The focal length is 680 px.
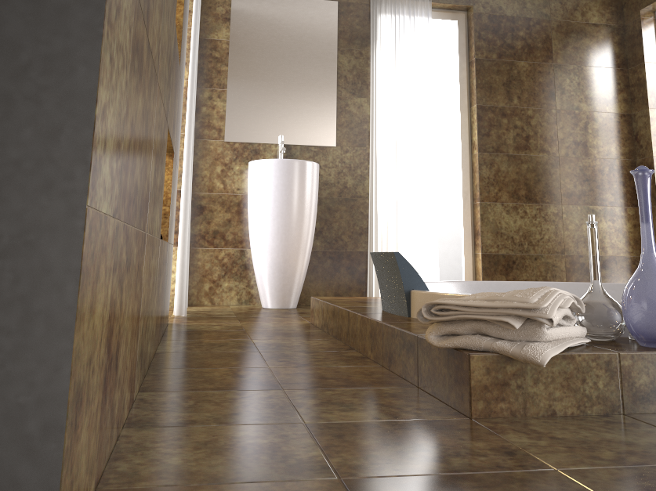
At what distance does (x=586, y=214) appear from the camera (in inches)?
197

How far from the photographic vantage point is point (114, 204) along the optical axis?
0.95m

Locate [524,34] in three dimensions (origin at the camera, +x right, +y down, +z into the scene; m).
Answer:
(1.51, -1.59, 4.96)

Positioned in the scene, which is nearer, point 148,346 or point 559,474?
point 559,474

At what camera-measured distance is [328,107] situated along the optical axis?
466 centimetres

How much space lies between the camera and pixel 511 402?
146 centimetres

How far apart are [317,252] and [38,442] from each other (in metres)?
3.94

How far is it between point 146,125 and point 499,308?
82cm

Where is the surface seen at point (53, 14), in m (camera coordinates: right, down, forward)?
(-0.30, -0.25, 0.71)

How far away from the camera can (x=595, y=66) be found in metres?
5.06

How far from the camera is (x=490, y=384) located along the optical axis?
145cm

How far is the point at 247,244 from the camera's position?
456 centimetres

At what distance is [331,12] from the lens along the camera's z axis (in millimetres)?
4678

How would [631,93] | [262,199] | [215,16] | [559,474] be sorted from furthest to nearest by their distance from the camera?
[631,93]
[215,16]
[262,199]
[559,474]

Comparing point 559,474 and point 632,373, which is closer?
point 559,474

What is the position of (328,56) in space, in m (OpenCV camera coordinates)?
(0.00, -1.33, 4.67)

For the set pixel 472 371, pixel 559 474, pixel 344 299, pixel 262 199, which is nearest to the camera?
pixel 559 474

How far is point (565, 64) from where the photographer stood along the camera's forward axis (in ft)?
16.5

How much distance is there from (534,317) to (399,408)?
0.35 meters

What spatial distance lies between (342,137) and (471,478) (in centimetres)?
378

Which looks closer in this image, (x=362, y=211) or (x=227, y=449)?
(x=227, y=449)

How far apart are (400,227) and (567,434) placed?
340cm

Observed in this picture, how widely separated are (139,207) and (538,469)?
32.7 inches
